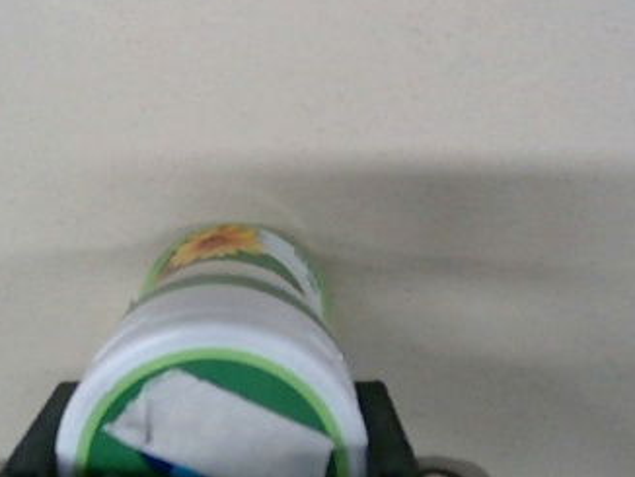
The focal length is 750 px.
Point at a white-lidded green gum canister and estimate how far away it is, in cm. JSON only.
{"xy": [213, 437], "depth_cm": 12.4}
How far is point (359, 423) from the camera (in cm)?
12.5
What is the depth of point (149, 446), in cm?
12.5
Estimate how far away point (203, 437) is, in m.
0.124
